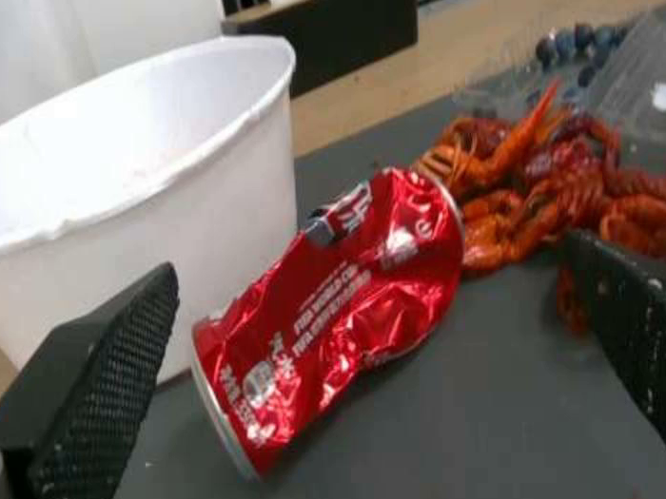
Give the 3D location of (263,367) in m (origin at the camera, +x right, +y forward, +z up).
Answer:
(-0.026, 0.175, -0.033)

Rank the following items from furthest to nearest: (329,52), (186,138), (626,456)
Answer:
1. (329,52)
2. (186,138)
3. (626,456)

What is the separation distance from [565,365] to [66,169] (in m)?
0.340

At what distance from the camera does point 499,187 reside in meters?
0.287

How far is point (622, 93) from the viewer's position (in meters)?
0.328

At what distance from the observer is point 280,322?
0.181m

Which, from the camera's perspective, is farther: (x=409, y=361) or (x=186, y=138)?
(x=186, y=138)

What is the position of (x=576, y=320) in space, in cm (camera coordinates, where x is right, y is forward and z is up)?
(11.3, 21.6, -2.5)

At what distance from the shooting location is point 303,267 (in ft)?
0.616

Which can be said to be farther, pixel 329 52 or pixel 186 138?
pixel 329 52

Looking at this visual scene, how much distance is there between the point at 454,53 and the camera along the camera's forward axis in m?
0.523

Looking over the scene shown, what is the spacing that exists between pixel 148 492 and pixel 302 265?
104 millimetres

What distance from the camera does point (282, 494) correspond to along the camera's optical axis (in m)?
0.191

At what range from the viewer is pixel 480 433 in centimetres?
19.1

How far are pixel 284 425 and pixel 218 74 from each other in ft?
0.762

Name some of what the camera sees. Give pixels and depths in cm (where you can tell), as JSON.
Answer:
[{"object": "can", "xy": [328, 317], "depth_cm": 19.3}, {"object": "bowl", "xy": [109, 189]}]

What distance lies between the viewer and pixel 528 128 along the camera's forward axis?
0.922 feet

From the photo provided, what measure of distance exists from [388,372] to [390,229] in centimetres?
5.3
